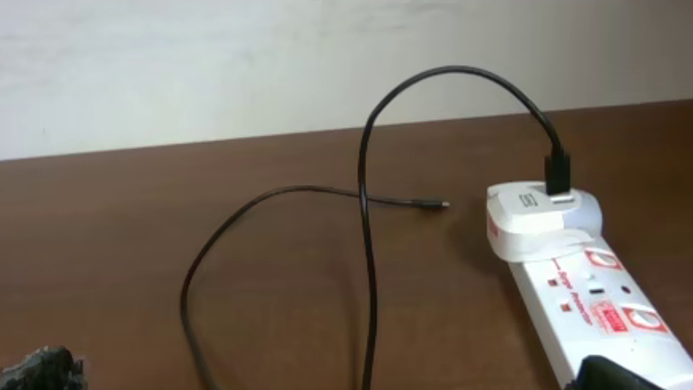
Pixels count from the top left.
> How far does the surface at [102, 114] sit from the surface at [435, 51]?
~40 cm.
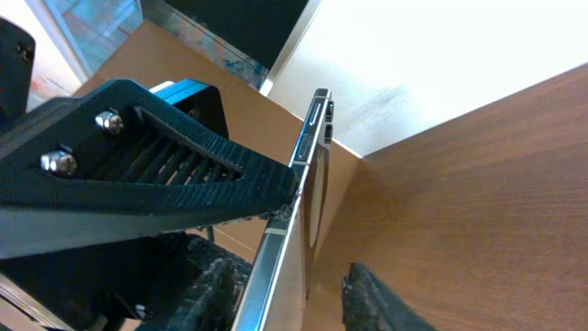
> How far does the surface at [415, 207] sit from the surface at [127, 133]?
~58 cm.
